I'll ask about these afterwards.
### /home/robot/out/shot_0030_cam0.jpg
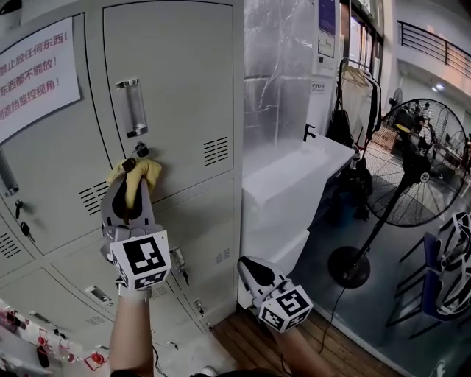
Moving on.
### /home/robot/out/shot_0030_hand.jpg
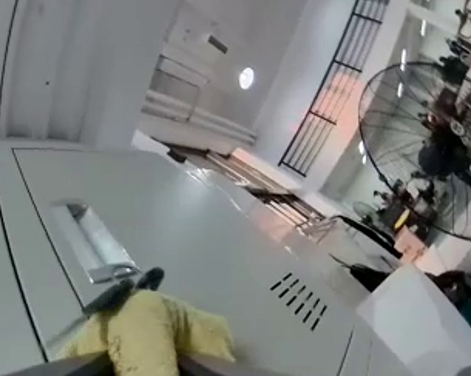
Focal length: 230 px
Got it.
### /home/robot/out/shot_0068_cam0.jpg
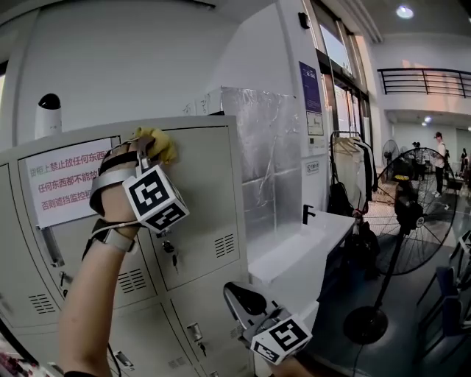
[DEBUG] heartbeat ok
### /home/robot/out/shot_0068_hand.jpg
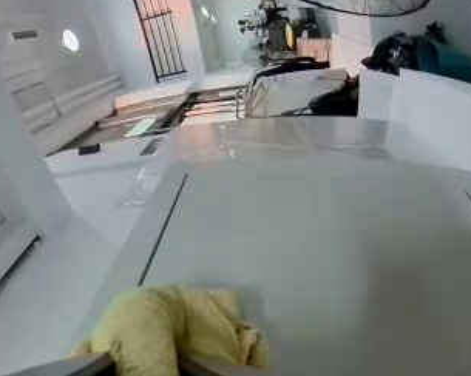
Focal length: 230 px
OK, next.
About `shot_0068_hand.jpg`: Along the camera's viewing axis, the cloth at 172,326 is 9.3 cm out.
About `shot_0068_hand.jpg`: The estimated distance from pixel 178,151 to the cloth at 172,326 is 48.2 cm.
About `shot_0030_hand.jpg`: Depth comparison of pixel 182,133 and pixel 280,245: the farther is pixel 182,133.
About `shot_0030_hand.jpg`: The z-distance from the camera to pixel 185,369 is 7.0 cm.
